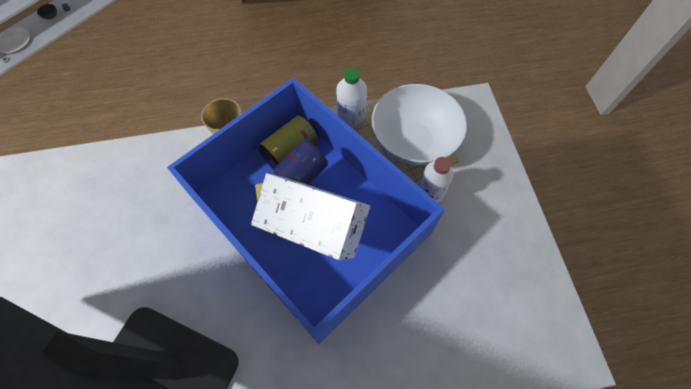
> Along the viewing direction, how far away is the box at 311,217?
About 25.2 inches.
> How far from the camera would you say the bottle at 437,178 is?
It's about 29.7 inches away.
> how far away is the bowl at 419,123 from the camera in this shot
Roughly 35.9 inches from the viewpoint.
> Estimate depth: point 235,116.
Estimated at 35.1 inches.
> What's the range from the camera to the can at 288,140?
32.0 inches from the camera.
